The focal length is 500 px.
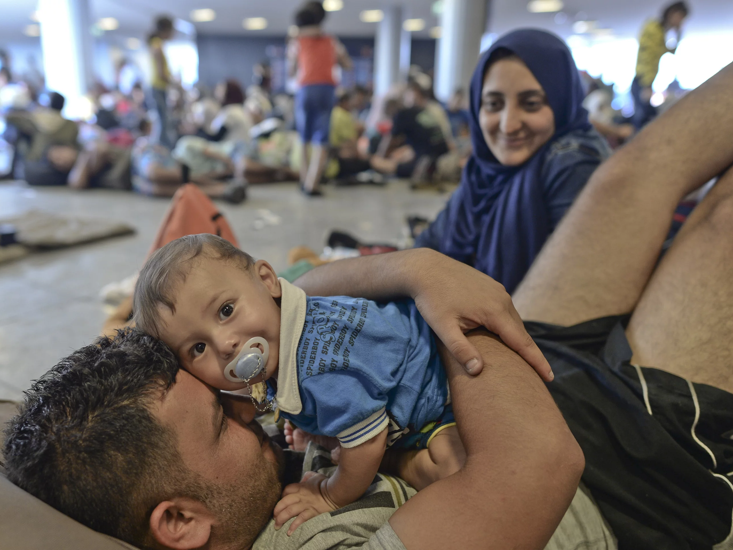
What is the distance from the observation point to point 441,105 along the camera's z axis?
391 inches

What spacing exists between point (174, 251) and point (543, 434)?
0.75m

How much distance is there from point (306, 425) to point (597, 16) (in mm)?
19062

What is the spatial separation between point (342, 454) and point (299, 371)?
0.18m

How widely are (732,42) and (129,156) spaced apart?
76.2ft

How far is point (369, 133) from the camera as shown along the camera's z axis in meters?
10.6

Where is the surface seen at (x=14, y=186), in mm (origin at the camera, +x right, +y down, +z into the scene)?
(-5051, -1272, 7113)

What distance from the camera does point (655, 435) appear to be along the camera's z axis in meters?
1.03

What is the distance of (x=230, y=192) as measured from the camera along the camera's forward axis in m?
5.94

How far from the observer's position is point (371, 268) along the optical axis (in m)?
1.16

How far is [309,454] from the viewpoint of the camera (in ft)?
3.84

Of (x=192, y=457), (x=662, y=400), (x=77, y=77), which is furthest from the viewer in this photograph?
(x=77, y=77)

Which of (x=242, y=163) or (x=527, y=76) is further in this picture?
(x=242, y=163)

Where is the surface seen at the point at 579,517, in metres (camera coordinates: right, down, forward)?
(0.44, 0.50, 1.03)

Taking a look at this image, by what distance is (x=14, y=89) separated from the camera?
1474 cm

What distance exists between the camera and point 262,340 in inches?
38.6

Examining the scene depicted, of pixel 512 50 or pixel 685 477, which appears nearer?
pixel 685 477

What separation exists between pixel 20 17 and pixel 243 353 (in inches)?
971

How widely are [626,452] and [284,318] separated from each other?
0.78 m

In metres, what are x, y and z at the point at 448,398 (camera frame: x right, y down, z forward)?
(0.17, 0.26, 1.05)

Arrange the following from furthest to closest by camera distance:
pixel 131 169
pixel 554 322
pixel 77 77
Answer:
1. pixel 77 77
2. pixel 131 169
3. pixel 554 322

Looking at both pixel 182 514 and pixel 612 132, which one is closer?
pixel 182 514

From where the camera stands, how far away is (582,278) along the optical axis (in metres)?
1.39
